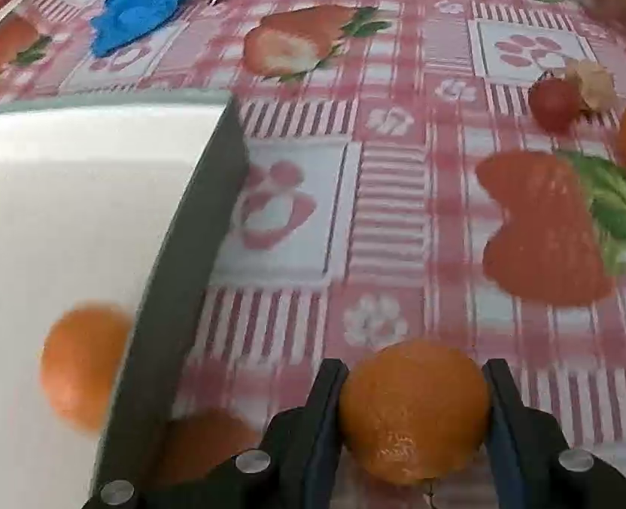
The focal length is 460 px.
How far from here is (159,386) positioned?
12.2cm

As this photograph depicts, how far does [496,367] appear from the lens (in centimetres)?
10.1

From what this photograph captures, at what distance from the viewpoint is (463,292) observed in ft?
0.464

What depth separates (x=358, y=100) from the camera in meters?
0.201

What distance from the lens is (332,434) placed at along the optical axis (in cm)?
9.5

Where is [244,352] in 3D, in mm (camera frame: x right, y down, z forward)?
(-22, 30, 140)

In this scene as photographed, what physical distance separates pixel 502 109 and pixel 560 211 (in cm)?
6.2

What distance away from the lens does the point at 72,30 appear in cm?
30.3

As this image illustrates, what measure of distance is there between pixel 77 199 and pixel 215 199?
0.078m

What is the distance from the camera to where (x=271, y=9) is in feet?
0.875

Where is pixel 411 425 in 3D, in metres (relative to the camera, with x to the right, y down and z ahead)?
(0.019, 0.035, 0.088)

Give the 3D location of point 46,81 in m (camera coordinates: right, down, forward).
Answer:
(-0.188, -0.113, 0.262)

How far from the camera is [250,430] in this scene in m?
0.125

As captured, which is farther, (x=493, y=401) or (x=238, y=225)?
(x=238, y=225)

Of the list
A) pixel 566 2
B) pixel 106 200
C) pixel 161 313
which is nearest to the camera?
pixel 161 313

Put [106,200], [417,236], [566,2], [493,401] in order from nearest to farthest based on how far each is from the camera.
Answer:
[493,401], [417,236], [106,200], [566,2]

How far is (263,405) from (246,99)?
0.473ft

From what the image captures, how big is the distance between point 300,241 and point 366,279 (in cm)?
2.8

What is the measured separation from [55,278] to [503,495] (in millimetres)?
166

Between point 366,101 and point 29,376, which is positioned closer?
point 29,376

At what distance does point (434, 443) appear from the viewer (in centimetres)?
8.7

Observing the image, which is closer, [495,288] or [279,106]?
[495,288]

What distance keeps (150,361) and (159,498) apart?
47 mm
